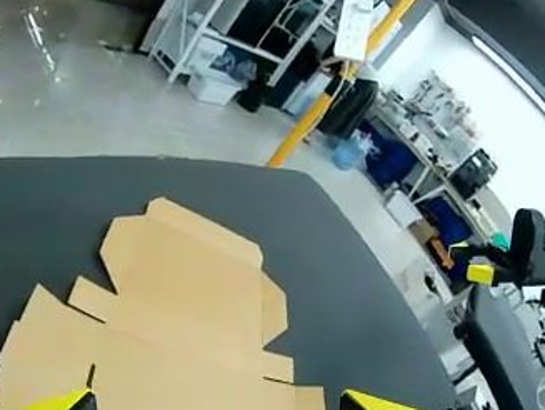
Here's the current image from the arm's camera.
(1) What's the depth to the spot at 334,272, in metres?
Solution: 0.65 metres or so.
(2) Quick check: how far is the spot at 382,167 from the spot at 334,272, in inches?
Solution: Estimated: 159 inches.
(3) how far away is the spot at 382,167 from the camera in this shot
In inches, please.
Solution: It's roughly 174 inches from the lens.
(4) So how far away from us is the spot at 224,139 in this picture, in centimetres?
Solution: Looks like 265 centimetres.
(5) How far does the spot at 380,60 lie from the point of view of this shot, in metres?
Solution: 4.41 metres, roughly.
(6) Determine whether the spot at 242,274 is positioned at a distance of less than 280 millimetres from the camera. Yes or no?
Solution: no
